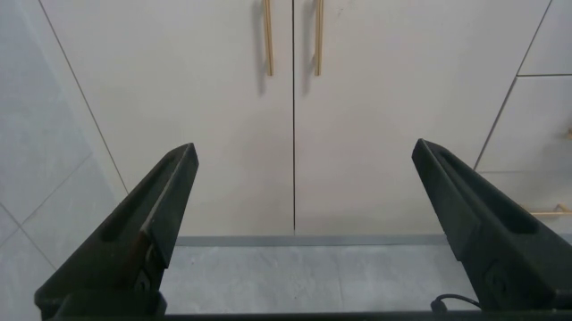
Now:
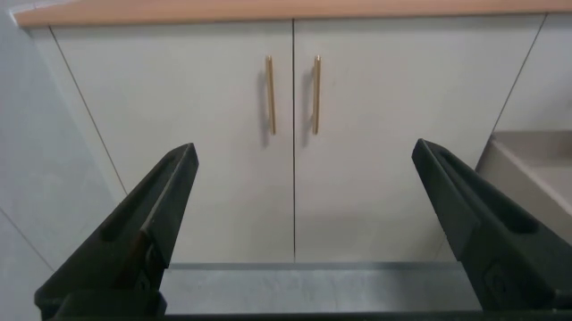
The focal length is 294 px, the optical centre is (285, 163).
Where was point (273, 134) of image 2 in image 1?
[270, 76]
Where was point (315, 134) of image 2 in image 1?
[316, 75]
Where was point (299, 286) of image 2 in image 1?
[300, 263]
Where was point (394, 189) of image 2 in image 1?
[403, 147]
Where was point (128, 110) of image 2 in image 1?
[108, 49]
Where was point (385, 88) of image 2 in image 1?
[396, 20]
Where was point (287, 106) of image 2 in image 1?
[286, 43]
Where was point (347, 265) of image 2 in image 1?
[350, 240]
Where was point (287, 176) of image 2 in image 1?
[286, 131]
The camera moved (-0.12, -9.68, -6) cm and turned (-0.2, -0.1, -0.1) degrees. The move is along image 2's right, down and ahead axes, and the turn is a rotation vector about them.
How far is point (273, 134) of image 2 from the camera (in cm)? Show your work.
Same point in image 1: (270, 76)
Lens distortion: small
Corrected for the turn = (270, 76) rotated by (0.2, 0.1, 0.1) degrees = (271, 75)
Shift in y = 75 - 134 = -59 px
Pixels from centre = 75 - 163 = -88 px
Depth = (focal length × move down - pixels from centre × move ahead) / shift = (294 × (-9.68) - (-88) × (-6)) / (-59) = (-2845.92 - 528) / (-59) = -3373.92 / (-59) = 57.2 cm
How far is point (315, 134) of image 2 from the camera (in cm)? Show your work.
Same point in image 1: (316, 75)
Lens distortion: small
Corrected for the turn = (316, 75) rotated by (0.2, 0.1, 0.1) degrees = (317, 74)
Shift in y = 74 - 134 = -60 px
Pixels from centre = 74 - 163 = -89 px
Depth = (focal length × move down - pixels from centre × move ahead) / shift = (294 × (-9.68) - (-89) × (-6)) / (-60) = (-2845.92 - 534) / (-60) = -3379.92 / (-60) = 56.3 cm
